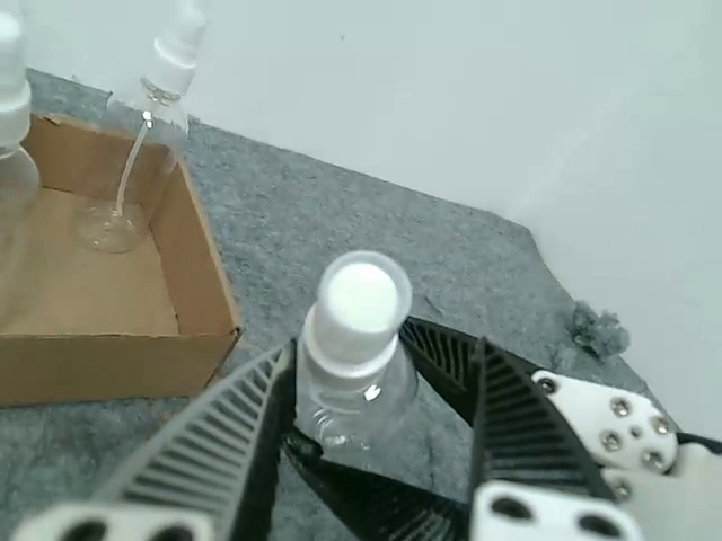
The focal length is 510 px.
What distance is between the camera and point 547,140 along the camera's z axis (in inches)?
29.67

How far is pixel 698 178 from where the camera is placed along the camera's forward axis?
638 millimetres

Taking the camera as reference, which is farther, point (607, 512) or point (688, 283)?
point (688, 283)

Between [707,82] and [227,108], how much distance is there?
1.930 ft

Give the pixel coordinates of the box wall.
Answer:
(204,272)

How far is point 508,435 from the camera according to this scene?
86 mm

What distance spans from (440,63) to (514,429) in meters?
0.590

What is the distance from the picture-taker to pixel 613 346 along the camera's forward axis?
25.25 inches

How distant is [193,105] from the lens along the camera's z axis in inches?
21.35

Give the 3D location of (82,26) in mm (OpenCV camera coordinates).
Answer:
(-254, -231, 468)

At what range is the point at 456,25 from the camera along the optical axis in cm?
57.2

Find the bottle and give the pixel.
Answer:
(355,361)

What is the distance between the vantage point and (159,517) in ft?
0.248

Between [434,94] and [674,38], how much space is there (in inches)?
13.37

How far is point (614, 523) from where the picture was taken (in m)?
0.066

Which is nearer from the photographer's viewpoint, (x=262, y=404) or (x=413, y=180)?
(x=262, y=404)

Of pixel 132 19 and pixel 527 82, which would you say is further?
pixel 527 82

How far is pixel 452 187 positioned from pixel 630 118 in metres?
0.260

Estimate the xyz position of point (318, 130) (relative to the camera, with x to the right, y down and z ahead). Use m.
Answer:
(-0.049, -0.177, 0.611)
